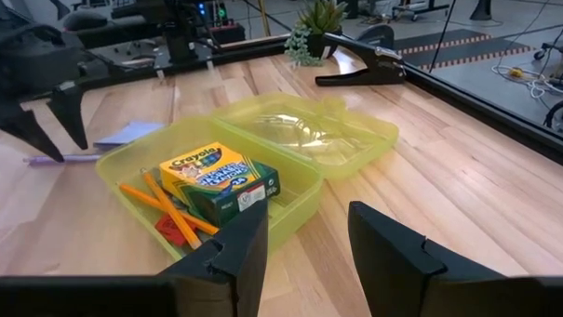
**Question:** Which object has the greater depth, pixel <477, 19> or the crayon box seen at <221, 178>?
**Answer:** pixel <477, 19>

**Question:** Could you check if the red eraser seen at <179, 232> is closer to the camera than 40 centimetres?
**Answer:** yes

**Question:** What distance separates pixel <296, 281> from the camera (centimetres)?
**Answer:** 22.3 centimetres

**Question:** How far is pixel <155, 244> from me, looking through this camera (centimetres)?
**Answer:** 26.6 centimetres

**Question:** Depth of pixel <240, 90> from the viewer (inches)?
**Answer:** 21.2 inches

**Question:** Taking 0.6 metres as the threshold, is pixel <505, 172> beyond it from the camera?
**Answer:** no

